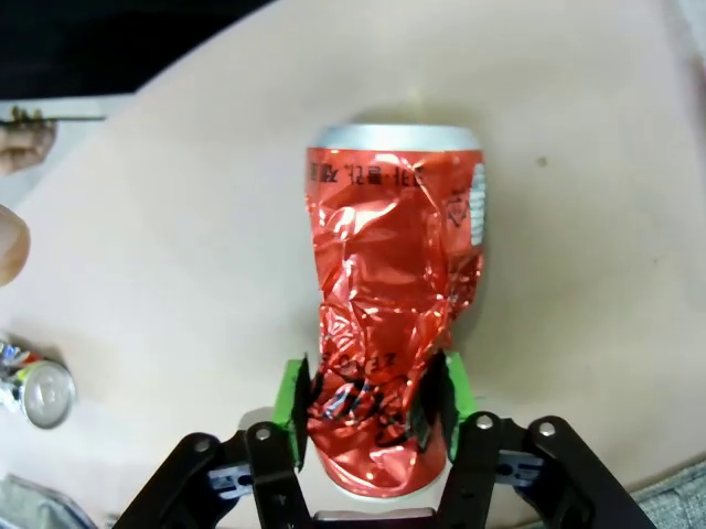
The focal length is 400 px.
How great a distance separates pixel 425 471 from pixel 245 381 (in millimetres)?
102

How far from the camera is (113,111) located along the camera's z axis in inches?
6.46

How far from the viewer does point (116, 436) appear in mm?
247

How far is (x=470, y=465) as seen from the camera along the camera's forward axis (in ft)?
0.28

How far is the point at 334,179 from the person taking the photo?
0.11 m

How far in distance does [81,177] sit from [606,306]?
259 mm

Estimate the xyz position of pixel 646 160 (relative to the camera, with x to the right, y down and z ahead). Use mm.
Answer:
(108, -42, 116)

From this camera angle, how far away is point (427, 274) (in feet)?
0.36

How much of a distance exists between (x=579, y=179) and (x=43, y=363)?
1.090 feet

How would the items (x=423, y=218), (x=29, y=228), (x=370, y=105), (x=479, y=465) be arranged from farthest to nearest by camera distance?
(x=29, y=228)
(x=370, y=105)
(x=423, y=218)
(x=479, y=465)

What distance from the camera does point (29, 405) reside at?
8.00 inches

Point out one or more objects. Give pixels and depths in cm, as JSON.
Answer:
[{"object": "crushed red can", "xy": [392, 277], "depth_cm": 11.1}]

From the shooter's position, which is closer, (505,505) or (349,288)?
(349,288)

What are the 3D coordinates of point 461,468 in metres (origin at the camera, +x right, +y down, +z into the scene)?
(0.026, 0.045, 0.085)

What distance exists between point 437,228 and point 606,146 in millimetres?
76

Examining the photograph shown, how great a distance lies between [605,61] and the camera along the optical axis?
10.9 centimetres

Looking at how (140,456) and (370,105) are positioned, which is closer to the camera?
(370,105)

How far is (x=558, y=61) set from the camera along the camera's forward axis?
114mm
